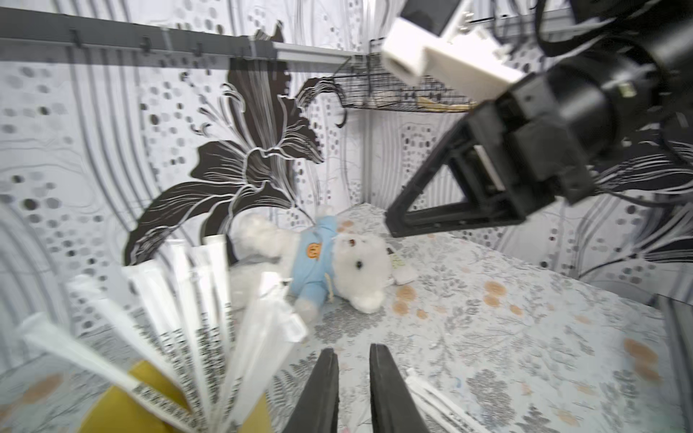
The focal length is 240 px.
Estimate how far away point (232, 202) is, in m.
0.569
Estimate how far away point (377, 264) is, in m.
0.437
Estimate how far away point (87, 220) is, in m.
0.403
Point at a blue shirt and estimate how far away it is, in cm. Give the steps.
Location: (311, 286)
Edge pixels: (311, 300), (316, 220)
Span in the image = √((316 - 311)² + (300 - 220)²) = 80 px
Physical span ≈ 15.1 cm
Depth = focal length · physical span / span in the image = 240 · 15.1 / 80 = 45.3 cm
